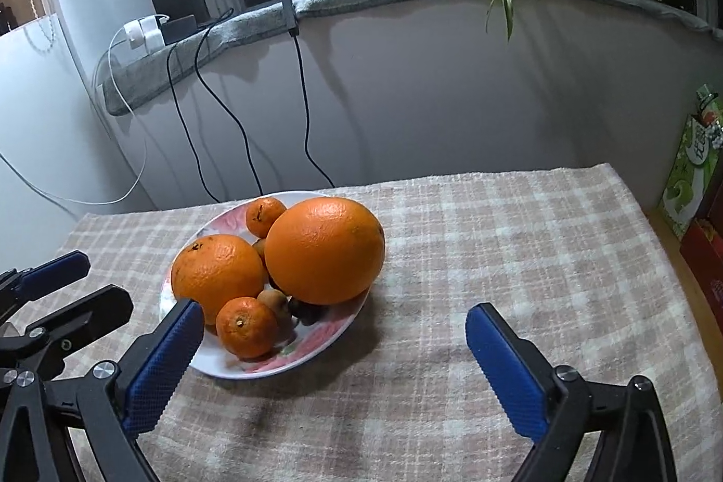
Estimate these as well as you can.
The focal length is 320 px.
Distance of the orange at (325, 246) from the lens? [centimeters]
17.0 centimeters
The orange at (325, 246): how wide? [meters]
0.071 meters
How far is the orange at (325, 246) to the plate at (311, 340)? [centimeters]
6.4 centimeters
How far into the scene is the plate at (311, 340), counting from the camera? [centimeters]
18.6 centimeters
